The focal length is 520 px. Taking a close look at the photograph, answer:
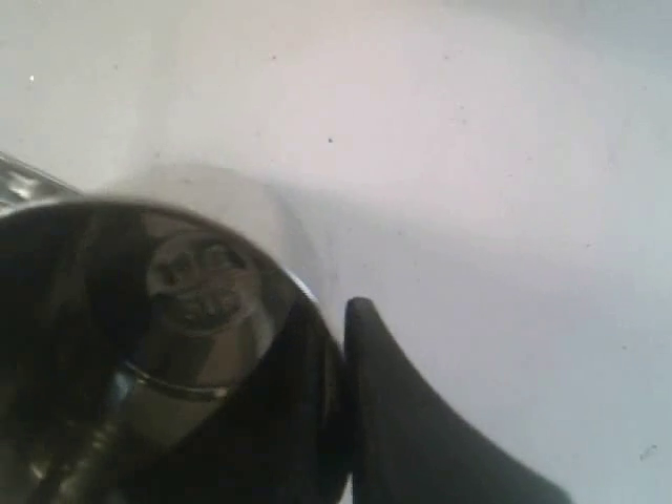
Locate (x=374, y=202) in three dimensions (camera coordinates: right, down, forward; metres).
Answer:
(0.014, -0.009, 0.171)

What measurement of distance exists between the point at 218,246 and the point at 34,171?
0.207 ft

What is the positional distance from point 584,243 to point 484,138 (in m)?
0.049

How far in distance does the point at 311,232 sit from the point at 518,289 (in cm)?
7.2

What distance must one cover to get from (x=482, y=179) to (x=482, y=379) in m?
0.067

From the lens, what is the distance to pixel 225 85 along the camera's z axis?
16.9 centimetres

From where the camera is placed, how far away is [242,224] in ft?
0.557

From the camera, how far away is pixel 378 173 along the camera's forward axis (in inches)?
6.74

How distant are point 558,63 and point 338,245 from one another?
9.5cm

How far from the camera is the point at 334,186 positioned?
0.171 meters

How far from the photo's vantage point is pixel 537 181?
0.174 metres

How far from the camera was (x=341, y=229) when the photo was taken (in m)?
0.171

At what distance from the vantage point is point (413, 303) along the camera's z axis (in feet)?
0.565

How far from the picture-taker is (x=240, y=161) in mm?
170

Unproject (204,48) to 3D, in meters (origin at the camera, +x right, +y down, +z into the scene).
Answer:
(-0.042, -0.059, 0.169)

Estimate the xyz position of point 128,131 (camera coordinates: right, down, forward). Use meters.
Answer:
(-0.066, -0.032, 0.168)

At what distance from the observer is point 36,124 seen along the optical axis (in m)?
0.167

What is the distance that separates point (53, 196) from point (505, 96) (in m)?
0.149
